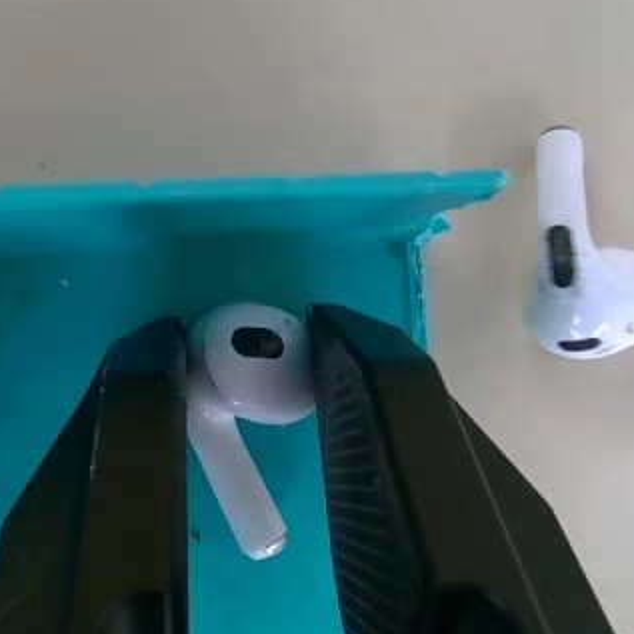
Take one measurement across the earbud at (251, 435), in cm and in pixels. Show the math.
Physical span ≈ 3.1 cm
Opposite edges: (251, 305), (251, 557)
Apparent span = 557 - 305 = 252 px
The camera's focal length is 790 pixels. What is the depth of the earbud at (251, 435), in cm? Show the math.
Depth = focal length * physical span / apparent span = 790 * 3.1 / 252 = 9.7 cm
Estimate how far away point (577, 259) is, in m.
0.111
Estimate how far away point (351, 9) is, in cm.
11.6
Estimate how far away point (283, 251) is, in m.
0.110
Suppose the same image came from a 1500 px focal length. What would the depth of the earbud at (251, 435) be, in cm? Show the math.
Depth = focal length * physical span / apparent span = 1500 * 3.1 / 252 = 18.5 cm
